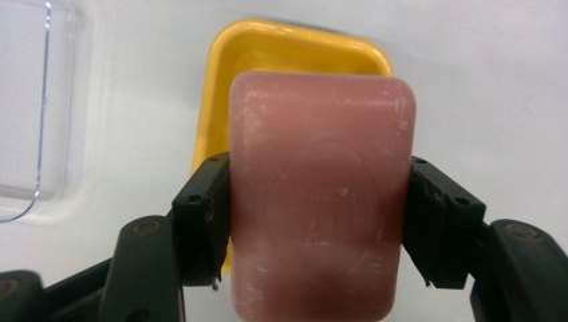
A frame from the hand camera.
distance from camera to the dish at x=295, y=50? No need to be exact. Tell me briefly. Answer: 15 cm from the camera.
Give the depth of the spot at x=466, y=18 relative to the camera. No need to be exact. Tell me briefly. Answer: 18 cm.
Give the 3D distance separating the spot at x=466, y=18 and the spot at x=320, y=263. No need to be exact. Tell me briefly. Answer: Just about 18 cm.
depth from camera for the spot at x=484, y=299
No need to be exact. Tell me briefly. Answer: Somewhere near 6 cm.
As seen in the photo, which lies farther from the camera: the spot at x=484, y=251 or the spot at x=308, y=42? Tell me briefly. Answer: The spot at x=308, y=42, by depth.
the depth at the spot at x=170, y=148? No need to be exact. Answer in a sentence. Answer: That's 18 cm.
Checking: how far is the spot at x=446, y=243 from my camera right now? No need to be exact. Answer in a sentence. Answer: I'd say 7 cm.
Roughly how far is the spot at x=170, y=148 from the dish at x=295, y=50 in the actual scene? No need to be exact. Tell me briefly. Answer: About 10 cm.
